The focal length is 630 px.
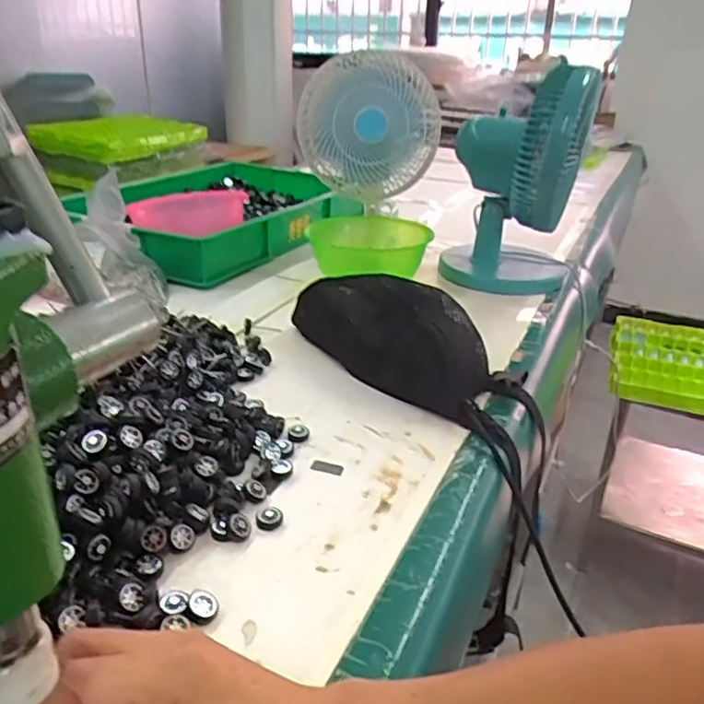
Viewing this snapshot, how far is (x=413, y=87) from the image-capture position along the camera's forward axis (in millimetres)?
953

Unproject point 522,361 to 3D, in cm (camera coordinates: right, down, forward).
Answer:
(20.5, 1.2, 75.6)

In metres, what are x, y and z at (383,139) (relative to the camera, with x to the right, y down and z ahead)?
(0.049, -0.329, 0.972)

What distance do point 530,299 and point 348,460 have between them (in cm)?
50.9

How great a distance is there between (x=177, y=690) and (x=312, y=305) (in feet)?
1.765

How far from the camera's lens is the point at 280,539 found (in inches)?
18.20

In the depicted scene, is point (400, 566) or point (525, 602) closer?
point (400, 566)

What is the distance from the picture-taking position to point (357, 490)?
517 mm

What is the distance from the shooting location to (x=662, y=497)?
1.509 m

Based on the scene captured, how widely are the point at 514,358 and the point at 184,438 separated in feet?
1.400

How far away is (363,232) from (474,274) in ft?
0.657

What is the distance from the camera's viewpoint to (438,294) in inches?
28.26

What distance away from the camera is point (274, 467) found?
20.49 inches

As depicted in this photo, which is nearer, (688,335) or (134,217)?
(134,217)

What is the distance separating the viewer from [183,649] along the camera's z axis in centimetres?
26.0

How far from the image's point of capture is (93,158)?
2.177 m

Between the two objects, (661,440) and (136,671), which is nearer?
(136,671)

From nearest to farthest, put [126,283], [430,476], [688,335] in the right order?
[430,476] → [126,283] → [688,335]

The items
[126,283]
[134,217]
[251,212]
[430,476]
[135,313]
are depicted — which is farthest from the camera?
[251,212]

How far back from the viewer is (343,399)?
0.647 metres

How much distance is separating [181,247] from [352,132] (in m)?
0.308

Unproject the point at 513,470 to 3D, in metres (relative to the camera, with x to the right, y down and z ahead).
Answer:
(0.146, 0.107, 0.565)

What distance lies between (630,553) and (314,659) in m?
1.315
